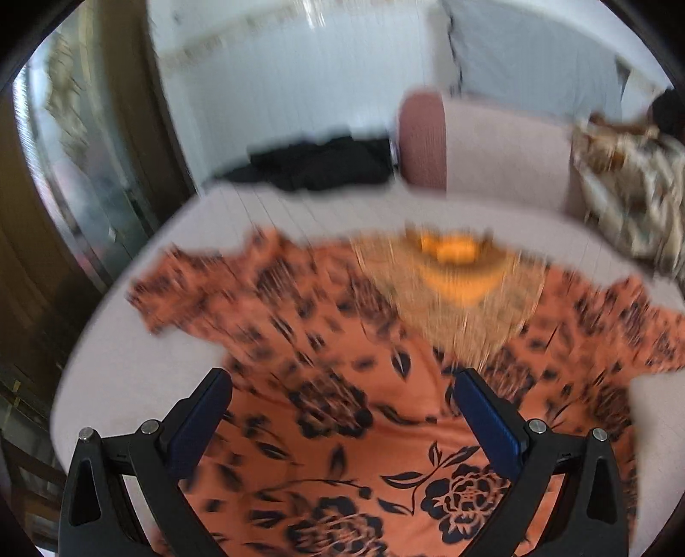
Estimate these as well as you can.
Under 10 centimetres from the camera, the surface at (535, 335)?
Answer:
no
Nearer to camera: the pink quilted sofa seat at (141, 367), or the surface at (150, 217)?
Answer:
The closer one is the pink quilted sofa seat at (141, 367).
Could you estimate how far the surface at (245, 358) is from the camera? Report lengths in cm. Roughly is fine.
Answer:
26 centimetres or so.
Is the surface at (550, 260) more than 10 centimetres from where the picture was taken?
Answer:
yes
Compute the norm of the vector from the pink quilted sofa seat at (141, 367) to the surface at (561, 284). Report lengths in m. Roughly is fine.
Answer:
Looks like 0.57 metres.
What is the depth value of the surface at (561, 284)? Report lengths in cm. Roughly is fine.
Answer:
Close to 25 centimetres.
